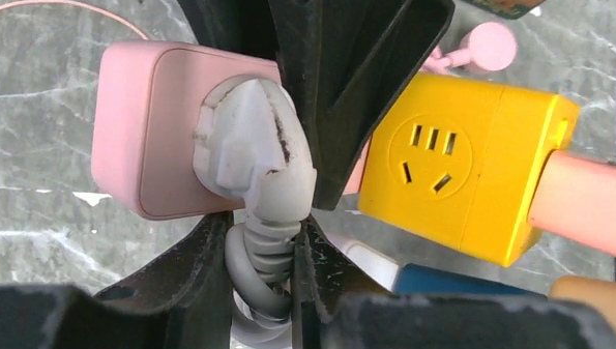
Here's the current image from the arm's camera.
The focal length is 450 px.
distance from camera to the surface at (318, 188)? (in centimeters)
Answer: 14.6cm
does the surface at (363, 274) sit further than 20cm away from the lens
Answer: no
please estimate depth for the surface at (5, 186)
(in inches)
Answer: 13.3in
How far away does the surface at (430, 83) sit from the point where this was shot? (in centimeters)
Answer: 15.9cm
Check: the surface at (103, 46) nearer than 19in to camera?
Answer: yes
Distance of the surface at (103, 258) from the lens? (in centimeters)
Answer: 34.2cm
